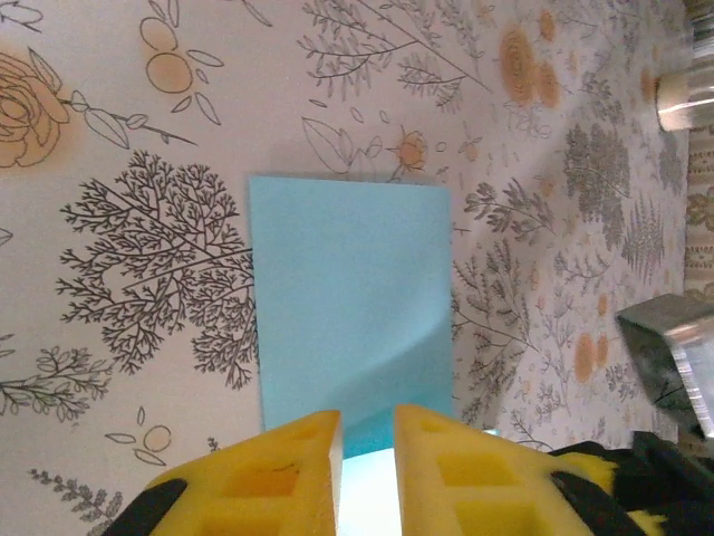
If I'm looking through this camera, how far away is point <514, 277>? 25.9 cm
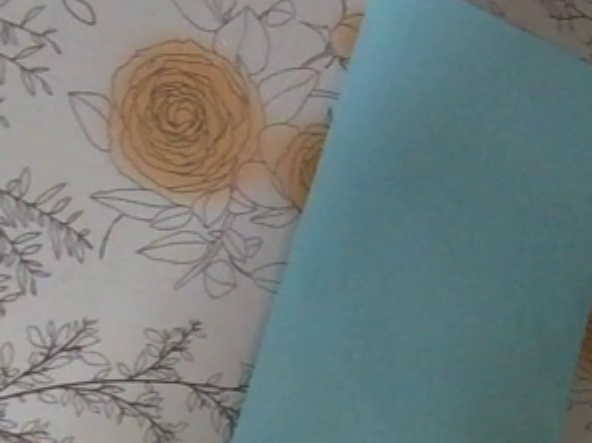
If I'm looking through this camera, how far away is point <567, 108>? 24.3 cm
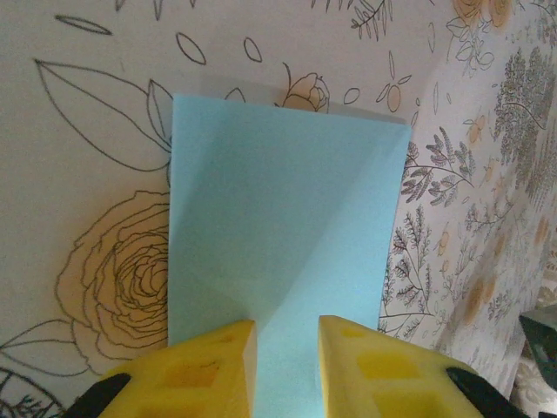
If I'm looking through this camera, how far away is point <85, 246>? 6.2 cm
